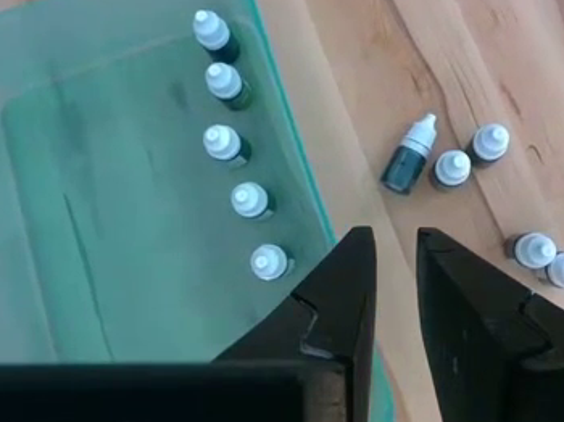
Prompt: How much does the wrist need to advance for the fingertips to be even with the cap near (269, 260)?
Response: 130 millimetres

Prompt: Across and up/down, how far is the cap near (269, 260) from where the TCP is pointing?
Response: 52 millimetres to the left, then 79 millimetres down

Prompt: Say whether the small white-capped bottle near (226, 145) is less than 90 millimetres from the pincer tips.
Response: no

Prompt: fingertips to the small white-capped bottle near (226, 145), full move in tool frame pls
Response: 78 millimetres to the left, then 31 millimetres down, then 164 millimetres forward

